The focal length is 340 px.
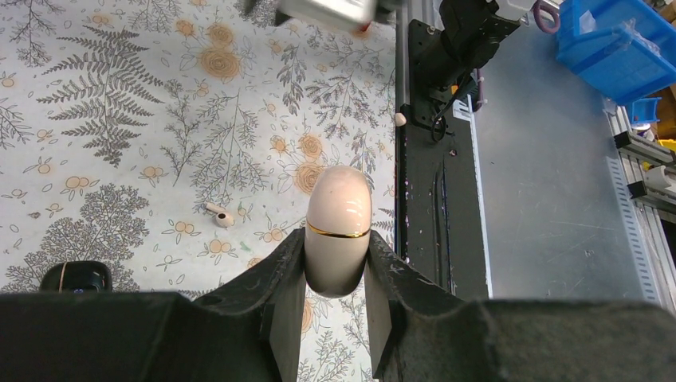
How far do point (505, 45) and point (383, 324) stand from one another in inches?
28.35

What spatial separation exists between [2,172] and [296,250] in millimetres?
311

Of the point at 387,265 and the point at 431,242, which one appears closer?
the point at 387,265

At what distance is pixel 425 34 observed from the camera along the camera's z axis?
55.0cm

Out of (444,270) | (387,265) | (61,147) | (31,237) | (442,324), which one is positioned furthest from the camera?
(444,270)

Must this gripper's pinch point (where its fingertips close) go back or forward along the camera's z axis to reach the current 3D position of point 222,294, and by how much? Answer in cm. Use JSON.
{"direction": "back", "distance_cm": 7.2}

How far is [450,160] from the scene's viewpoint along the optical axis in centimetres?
48.5

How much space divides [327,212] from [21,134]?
330 millimetres

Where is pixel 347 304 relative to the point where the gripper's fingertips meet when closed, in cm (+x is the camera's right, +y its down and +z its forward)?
(1.0, 9.6, 20.9)

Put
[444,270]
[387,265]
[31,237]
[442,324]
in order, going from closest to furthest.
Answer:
[442,324]
[387,265]
[31,237]
[444,270]

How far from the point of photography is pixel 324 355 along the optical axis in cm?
33.2

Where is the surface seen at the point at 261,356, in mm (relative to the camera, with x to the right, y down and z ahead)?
(-15, 30, 64)

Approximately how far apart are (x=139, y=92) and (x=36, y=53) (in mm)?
90

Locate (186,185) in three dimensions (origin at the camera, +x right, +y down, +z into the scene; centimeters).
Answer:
(-15.0, -0.9, 33.4)

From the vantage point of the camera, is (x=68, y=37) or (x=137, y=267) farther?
(x=68, y=37)

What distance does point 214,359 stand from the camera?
0.05 metres

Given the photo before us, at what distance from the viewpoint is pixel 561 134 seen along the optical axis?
0.62 meters

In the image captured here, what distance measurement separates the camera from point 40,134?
29.8 cm

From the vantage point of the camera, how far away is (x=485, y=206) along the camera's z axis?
0.48 meters

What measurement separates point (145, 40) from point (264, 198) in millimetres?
215

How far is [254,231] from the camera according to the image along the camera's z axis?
345 millimetres

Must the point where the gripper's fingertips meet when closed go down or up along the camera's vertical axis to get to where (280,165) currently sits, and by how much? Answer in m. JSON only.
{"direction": "up", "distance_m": 0.051}

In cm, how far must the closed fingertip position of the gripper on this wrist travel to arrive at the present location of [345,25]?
11.0

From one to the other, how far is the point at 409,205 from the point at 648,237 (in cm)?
52.9

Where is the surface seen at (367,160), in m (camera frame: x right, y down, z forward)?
(0.034, -0.043, 0.431)

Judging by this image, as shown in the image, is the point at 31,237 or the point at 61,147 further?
the point at 61,147

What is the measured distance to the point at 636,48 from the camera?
2.058ft
